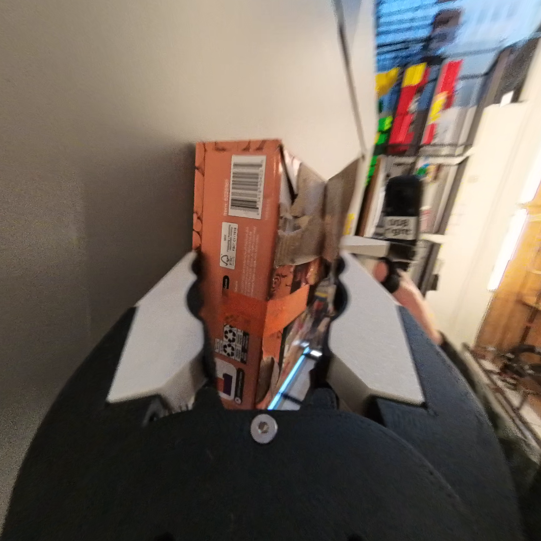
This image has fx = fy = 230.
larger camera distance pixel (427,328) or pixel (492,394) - pixel (492,394)
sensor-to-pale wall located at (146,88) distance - 0.11 meters
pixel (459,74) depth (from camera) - 3.65 meters
